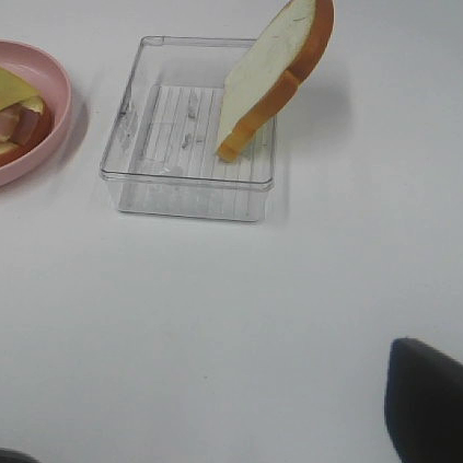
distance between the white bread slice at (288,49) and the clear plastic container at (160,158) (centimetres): 14.1
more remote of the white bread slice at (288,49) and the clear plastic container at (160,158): clear plastic container
